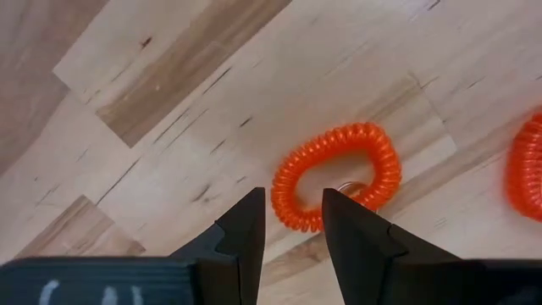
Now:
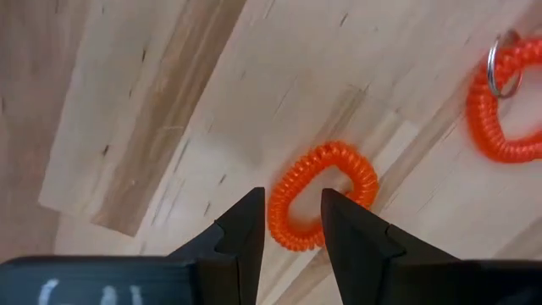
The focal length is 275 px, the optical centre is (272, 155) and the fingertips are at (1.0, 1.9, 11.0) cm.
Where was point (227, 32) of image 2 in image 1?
out of view
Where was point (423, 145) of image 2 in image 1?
[455, 167]
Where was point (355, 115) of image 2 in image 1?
[403, 107]
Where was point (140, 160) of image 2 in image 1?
[176, 67]
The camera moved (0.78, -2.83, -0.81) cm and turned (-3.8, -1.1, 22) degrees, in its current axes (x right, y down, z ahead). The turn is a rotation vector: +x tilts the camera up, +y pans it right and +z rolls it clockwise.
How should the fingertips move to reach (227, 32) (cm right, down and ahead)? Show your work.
Same point in image 1: out of view, so can't triangulate
Estimated depth ≈ 9.8 cm
Right of the camera = (x − centre x) × depth ÷ focal length = (227 − 272) × 9.8 ÷ 275 = -1.6 cm
Down from the camera = (y − centre y) × depth ÷ focal length = (32 − 155) × 9.8 ÷ 275 = -4.4 cm
From the fingertips = (right, down, depth) − fingertips = (-1.6, -4.4, 9.8) − (1.0, 1.9, 11.0) = (-2.6, -6.3, -1.2) cm
If I closed now, would that point be between the fingertips? no
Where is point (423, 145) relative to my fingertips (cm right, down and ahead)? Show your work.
Same point in image 1: (455, 167)
Lens distortion: small
With the camera's turn undone = (455, 167) rotated by (3.8, 1.1, -22) degrees = (452, 77)
Parallax in y = 77 − 145 = -68 px
Pixels from centre = 77 − 155 = -78 px
Depth = (focal length × move down − pixels from centre × move ahead) ÷ parallax = (275 × (-2.83) − (-78) × (-0.81)) ÷ (-68) = (-778.25 − 63.18) ÷ (-68) = -841.43 ÷ (-68) = 12.4 cm
Right of the camera = (x − centre x) × depth ÷ focal length = (423 − 272) × 12.4 ÷ 275 = 6.8 cm
Down from the camera = (y − centre y) × depth ÷ focal length = (145 − 155) × 12.4 ÷ 275 = -0.5 cm
From the fingertips = (right, down, depth) − fingertips = (6.8, -0.5, 12.4) − (1.0, 1.9, 11.0) = (5.8, -2.4, 1.4) cm
If I closed now, would that point be between the fingertips? no
